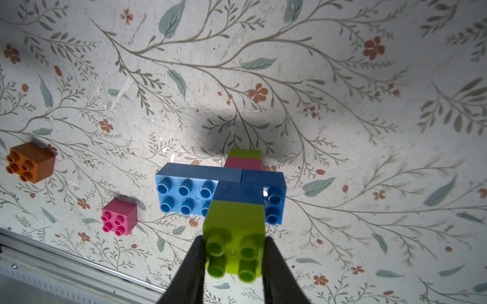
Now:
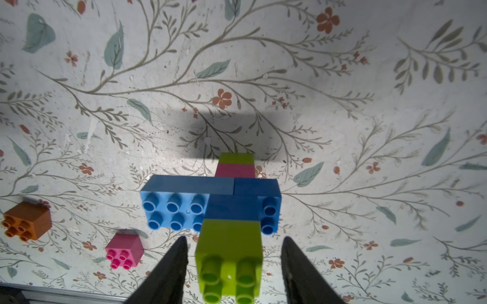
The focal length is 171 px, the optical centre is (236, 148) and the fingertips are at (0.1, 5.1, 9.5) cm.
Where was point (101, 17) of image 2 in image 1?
out of view
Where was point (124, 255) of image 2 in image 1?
[119, 220]
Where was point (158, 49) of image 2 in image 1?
[212, 30]
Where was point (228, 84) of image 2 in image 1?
[267, 80]
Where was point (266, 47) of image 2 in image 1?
[312, 57]
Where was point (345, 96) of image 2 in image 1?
[371, 121]
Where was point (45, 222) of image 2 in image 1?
[47, 169]
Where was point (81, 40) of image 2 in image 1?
[142, 2]
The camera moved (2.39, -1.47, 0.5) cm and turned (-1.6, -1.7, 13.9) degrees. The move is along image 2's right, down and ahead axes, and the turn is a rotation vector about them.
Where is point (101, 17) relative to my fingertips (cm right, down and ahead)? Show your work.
Match in image 1: out of view, so can't triangulate
Depth ≈ 12.5 cm
Right of the camera ≈ -9.9 cm
Down from the camera ≈ -9.0 cm
Offset = (right, down, depth) − fingertips = (-9.9, -9.0, 12.5) − (0.1, 5.1, 9.5) = (-10.0, -14.1, 3.0) cm
Would closing now pinch that exact spot? no
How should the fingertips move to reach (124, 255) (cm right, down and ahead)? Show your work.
Match in image 1: (119, 220)
Lens distortion: small
Corrected for the turn = (119, 220) rotated by (1.6, 1.7, -13.9) degrees = (147, 238)
Disparity in x = 147 − 124 = 23 px
Pixels from centre = 147 − 236 = -89 px
Depth = (focal length × move right − pixels from centre × move ahead) ÷ disparity = (171 × 2.39 − (-89) × 0.5) ÷ 23 = (408.69 − (-44.5)) ÷ 23 = 453.19 ÷ 23 = 19.7 cm
Right of the camera ≈ -12.9 cm
Down from the camera ≈ 11.5 cm
Offset = (right, down, depth) − fingertips = (-12.9, 11.5, 19.7) − (0.1, 5.1, 9.5) = (-13.0, 6.4, 10.2) cm
Would closing now pinch that exact spot? no
